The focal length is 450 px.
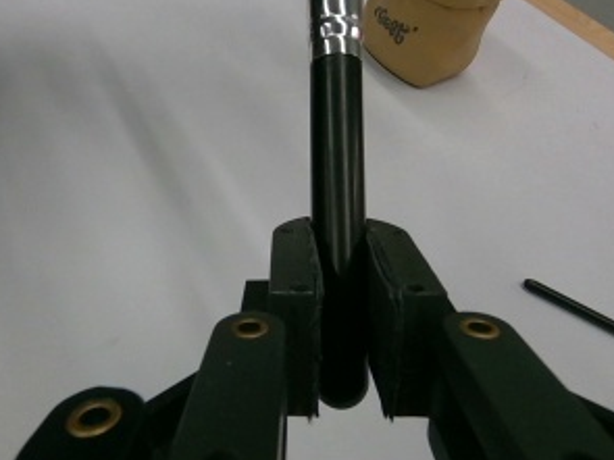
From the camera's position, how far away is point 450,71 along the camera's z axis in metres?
0.312

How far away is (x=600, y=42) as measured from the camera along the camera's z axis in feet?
1.440

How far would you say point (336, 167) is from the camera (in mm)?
86

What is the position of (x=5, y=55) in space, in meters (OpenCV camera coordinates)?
(-0.188, -0.109, 0.274)

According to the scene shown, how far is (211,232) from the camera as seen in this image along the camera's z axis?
0.220 metres

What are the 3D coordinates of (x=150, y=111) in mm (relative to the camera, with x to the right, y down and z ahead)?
(-92, -70, 264)

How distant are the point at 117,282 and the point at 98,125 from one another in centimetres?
10.3

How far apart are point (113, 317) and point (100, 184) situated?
7.6cm

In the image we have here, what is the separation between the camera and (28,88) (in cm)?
26.0

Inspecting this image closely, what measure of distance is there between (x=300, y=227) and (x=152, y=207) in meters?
0.153

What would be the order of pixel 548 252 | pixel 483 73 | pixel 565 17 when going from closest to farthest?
pixel 548 252 < pixel 483 73 < pixel 565 17

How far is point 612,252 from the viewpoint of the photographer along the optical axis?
252 mm

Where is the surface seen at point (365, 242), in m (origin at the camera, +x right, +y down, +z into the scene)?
(0.011, 0.002, 0.088)

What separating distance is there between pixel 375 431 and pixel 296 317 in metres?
0.128

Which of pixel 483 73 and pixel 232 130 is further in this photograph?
pixel 483 73

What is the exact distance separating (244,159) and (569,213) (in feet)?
0.625

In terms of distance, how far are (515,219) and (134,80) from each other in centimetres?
24.2

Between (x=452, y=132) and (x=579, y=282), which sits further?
(x=452, y=132)

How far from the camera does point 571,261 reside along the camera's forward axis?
0.244 metres

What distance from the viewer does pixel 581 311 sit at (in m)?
0.223

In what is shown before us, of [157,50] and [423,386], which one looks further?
[157,50]

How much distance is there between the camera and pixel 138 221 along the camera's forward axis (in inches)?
8.57

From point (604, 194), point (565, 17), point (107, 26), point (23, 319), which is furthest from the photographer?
point (565, 17)
